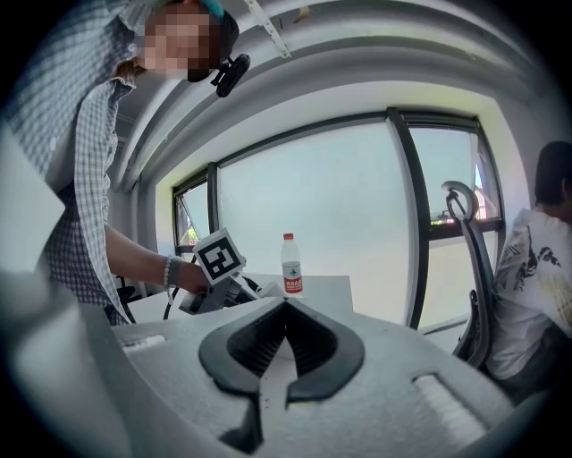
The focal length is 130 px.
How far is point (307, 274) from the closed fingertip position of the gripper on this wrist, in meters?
0.958

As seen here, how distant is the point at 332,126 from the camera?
843mm

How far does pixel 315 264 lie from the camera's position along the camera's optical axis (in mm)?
981

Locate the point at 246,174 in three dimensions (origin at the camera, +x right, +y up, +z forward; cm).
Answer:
(-38.1, 49.0, 116.6)

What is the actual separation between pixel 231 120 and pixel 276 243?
3.320 ft

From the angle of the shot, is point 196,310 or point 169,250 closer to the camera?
point 196,310

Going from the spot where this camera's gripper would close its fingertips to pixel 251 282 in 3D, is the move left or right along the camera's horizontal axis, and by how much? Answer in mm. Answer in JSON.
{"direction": "left", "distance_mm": 70}

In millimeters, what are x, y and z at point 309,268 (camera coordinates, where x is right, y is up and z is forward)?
(166, -308, 996)

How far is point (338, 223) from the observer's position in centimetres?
91.1

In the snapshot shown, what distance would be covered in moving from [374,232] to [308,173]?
63.0 centimetres

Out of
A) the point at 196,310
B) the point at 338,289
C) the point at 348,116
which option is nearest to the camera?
the point at 196,310

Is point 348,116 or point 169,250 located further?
point 169,250

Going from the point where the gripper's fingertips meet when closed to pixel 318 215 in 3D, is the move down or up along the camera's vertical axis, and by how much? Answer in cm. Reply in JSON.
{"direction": "up", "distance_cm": 14.8}

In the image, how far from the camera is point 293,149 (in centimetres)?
100.5

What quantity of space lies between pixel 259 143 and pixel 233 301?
1.195m

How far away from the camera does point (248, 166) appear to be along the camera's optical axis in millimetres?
1160

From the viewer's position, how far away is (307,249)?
0.994 meters

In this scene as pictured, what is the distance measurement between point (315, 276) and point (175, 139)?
1713mm

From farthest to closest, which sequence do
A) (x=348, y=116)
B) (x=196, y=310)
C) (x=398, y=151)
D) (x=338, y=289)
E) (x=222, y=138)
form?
(x=222, y=138)
(x=348, y=116)
(x=398, y=151)
(x=338, y=289)
(x=196, y=310)

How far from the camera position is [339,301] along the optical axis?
386 mm

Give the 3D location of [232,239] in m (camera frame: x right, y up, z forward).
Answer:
(-0.525, -0.106, 1.237)

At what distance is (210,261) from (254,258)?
1012 millimetres

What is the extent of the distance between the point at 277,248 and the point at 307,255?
246 mm

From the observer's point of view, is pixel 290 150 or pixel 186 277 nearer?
pixel 186 277

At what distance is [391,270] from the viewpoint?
78.0 cm

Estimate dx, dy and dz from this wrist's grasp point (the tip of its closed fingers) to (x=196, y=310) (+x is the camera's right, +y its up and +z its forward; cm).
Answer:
(-15.3, -9.2, 8.2)

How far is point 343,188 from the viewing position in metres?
0.889
